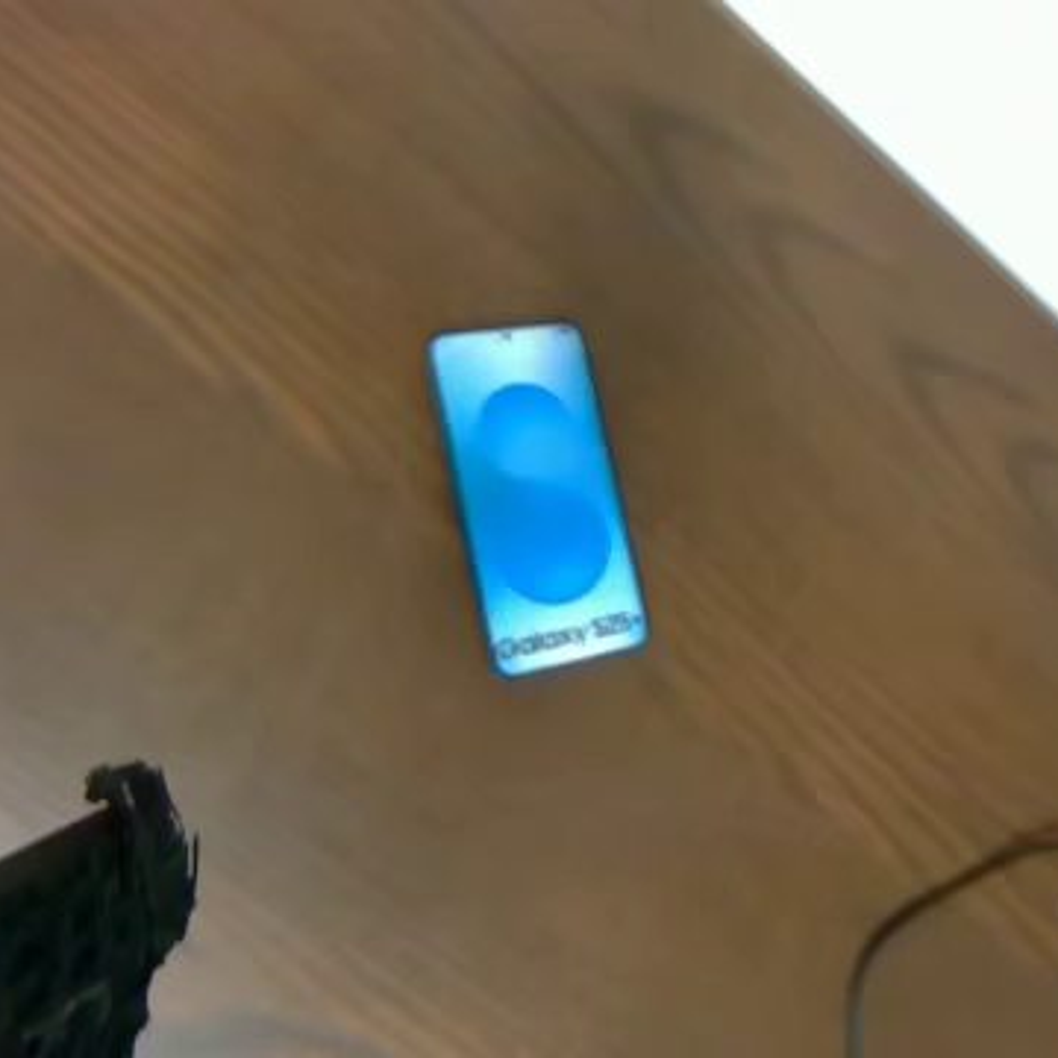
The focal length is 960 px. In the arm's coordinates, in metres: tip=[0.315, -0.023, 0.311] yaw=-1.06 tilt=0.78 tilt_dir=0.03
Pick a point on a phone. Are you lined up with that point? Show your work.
Phone: at (515, 386)
Going straight down, the gripper lands at: (294, 769)
Gap right in the picture ≈ 0.080 m
Gap up in the picture ≈ 0.172 m
Picture right, in the arm's axes = (cos(yaw), sin(yaw)) = (cos(-1.06), sin(-1.06)) = (0.489, -0.872)
Picture up, in the arm's axes = (-sin(yaw), cos(yaw)) = (0.872, 0.489)
Move = gap right · picture right + gap up · picture up = 0.080 · (0.489, -0.872) + 0.172 · (0.872, 0.489) = (0.189, 0.014) m
New position = tip + move = (0.315, -0.023) + (0.189, 0.014) = (0.504, -0.009) m
Distance to move = √(0.189² + 0.014²) = 0.190 m
Lined up (within 0.02 m)? 0.190 ≥ 0.02, so no
